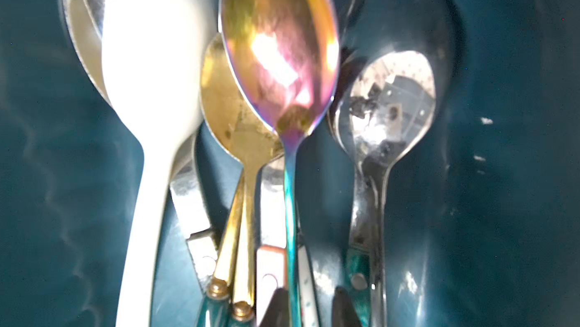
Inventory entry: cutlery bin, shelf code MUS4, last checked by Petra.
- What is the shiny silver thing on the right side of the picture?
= A metal spoon
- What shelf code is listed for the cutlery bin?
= MUS4
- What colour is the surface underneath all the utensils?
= Dark teal blue
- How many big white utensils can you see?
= One
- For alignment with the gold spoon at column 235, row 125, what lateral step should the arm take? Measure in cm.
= 2.3 left
